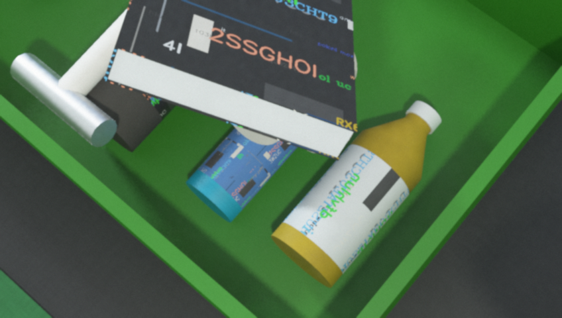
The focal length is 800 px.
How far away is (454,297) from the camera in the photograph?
70.4 cm

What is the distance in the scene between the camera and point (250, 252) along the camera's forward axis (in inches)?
28.55

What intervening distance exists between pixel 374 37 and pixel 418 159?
157 mm

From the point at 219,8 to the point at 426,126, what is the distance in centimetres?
23.4

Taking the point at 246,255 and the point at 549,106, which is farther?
the point at 246,255

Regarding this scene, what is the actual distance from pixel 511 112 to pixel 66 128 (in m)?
0.427

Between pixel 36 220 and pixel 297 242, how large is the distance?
0.854 feet

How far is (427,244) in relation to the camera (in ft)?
1.968

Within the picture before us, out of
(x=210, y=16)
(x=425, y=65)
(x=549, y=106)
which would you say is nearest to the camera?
(x=210, y=16)

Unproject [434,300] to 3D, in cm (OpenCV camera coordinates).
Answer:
(13.6, 12.5, 70.5)

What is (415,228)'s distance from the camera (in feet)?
2.373

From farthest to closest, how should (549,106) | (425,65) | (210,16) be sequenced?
(425,65), (549,106), (210,16)

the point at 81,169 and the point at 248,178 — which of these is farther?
the point at 248,178

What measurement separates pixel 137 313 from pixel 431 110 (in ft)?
1.047

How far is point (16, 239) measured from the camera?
2.445 feet

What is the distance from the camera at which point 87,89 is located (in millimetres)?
674

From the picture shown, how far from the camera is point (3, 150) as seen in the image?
775 millimetres

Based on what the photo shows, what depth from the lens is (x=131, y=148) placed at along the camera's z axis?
0.719 metres

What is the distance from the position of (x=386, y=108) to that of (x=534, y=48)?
6.18 inches

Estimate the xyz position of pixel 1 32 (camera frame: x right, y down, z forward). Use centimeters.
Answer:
(-28.5, -12.9, 81.3)

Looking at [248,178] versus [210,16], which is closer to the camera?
[210,16]

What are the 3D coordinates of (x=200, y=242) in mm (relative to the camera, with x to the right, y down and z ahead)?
(-74, 77, 731)

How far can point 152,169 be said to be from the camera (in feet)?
2.481
